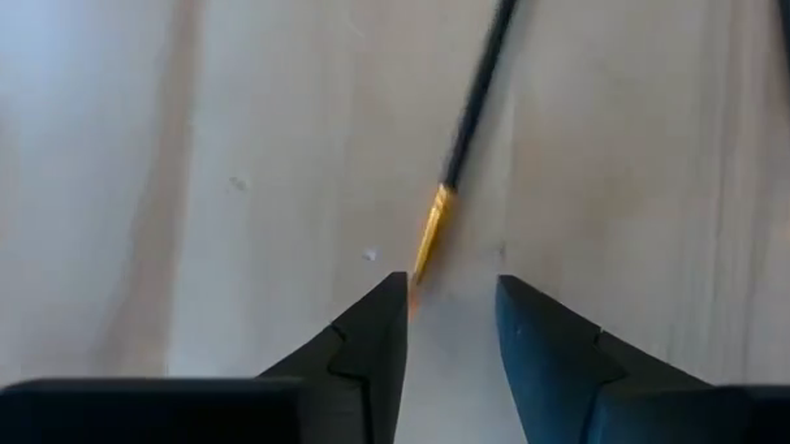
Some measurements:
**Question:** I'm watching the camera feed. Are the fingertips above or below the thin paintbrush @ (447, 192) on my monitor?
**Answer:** below

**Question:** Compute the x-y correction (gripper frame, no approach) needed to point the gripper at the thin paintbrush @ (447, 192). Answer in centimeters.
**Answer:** left 0.3cm / up 2.7cm

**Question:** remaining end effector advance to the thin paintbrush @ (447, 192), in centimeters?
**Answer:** ~0.9cm

